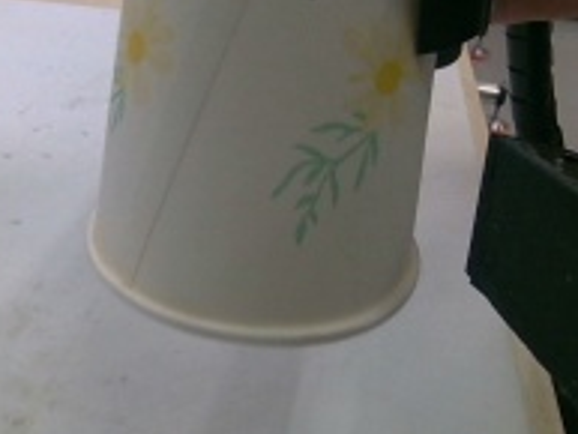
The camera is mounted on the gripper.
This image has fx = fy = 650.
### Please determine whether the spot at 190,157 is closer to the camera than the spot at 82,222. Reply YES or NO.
YES

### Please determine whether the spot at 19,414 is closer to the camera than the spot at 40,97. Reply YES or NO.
YES

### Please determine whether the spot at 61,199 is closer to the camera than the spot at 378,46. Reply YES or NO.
NO

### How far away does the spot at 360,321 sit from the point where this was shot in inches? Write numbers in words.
five inches

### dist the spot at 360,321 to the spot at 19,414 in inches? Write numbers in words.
five inches

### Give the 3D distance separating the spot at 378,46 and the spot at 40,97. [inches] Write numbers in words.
twelve inches

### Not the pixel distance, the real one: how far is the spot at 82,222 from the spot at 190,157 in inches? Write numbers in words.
seven inches

